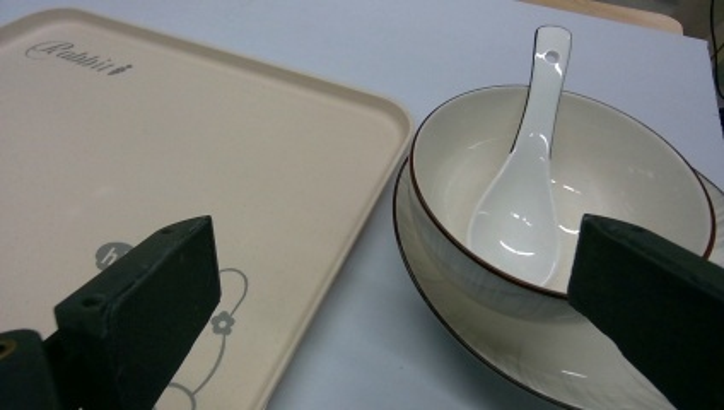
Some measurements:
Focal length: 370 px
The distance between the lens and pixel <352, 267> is 7.9 inches.
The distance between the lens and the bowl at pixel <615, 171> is 6.9 inches.
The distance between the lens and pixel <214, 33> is 13.6 inches.
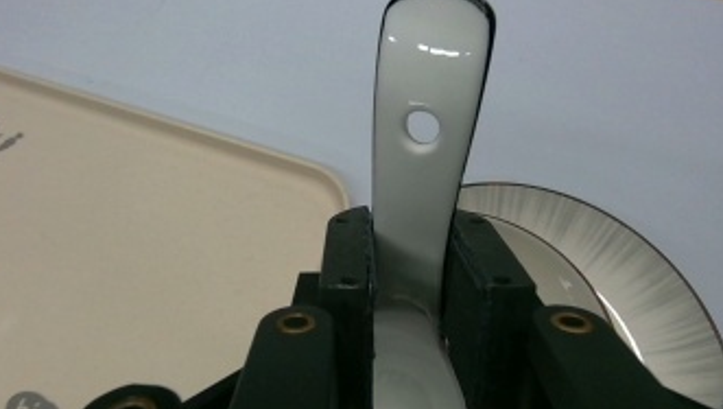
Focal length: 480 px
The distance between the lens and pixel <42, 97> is 13.6 inches.
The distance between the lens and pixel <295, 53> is 13.6 inches.
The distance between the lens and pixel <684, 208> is 10.2 inches.
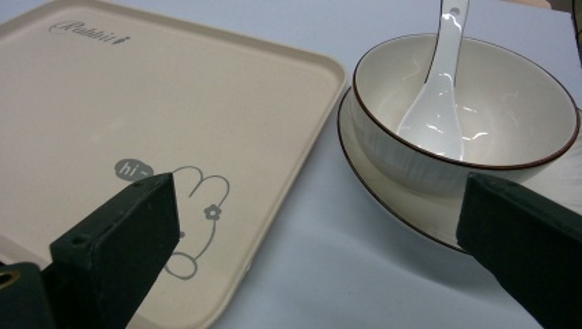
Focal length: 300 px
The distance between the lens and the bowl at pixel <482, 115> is 7.7 inches.
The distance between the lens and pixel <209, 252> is 7.0 inches.
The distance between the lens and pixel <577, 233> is 2.4 inches.
